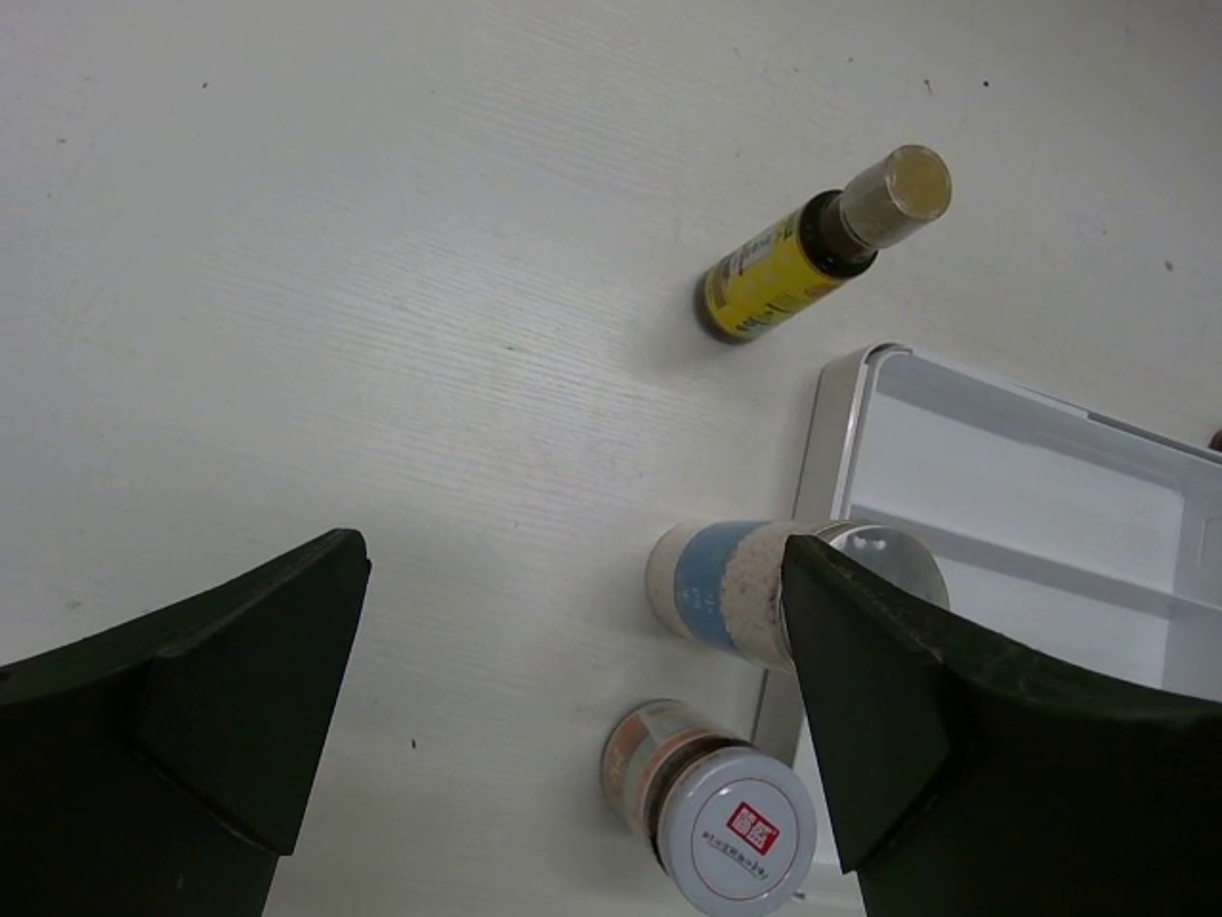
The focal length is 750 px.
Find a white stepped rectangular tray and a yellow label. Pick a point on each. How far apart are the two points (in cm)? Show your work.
White stepped rectangular tray: pixel (1072, 524), depth: about 44.1 cm
Yellow label: pixel (766, 281), depth: about 32.8 cm
Difference in the image plane: about 23.8 cm
Depth difference = 44.1 - 32.8 = 11.3 cm
Total distance = sqrt(difference in the image plane^2 + depth difference^2) = sqrt(23.8^2 + 11.3^2) = 26.3 cm
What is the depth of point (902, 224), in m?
0.26
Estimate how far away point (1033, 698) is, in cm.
6.8
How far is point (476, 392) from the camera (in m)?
0.36
